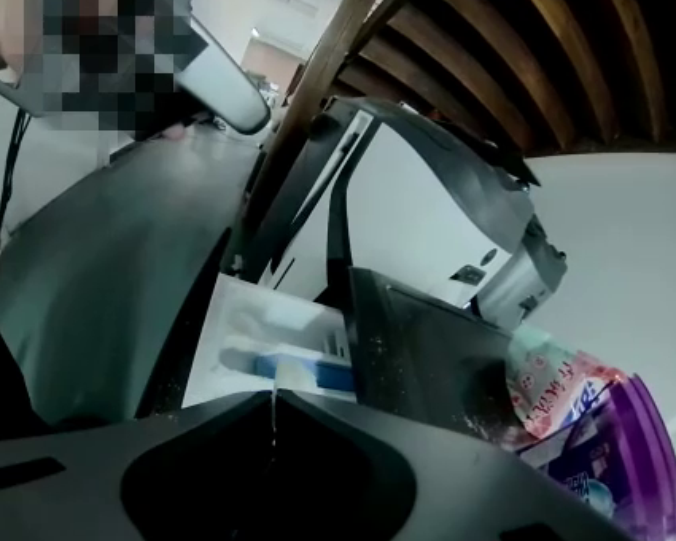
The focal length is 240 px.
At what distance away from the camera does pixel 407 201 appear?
482 millimetres

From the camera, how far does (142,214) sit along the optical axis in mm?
1126

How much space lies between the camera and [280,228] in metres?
0.807

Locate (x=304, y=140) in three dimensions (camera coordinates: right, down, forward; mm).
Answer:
(-172, -785, 1342)

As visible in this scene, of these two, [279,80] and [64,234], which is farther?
[279,80]

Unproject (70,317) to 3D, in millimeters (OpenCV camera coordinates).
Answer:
(-1011, 191, 550)

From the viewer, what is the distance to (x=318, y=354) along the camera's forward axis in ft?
0.811

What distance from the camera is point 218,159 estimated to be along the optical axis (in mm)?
2213

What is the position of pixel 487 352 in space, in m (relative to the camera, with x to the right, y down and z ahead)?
(0.254, 0.132, 0.380)

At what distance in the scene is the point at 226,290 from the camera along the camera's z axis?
0.222 meters

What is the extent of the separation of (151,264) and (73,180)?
3.072 feet

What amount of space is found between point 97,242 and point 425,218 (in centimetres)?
141.2

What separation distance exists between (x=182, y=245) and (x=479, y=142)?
1.385m

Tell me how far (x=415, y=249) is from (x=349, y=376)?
33.2 centimetres

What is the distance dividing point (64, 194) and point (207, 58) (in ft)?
5.837

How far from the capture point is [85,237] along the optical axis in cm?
78.0

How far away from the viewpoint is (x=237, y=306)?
0.757 feet

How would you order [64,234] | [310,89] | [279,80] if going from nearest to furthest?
[64,234] < [310,89] < [279,80]

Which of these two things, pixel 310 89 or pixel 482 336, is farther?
pixel 310 89

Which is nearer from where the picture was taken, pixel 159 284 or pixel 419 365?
pixel 419 365

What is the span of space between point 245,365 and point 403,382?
0.146m

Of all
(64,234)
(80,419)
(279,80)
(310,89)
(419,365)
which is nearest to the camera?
(419,365)

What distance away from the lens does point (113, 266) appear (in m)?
0.807
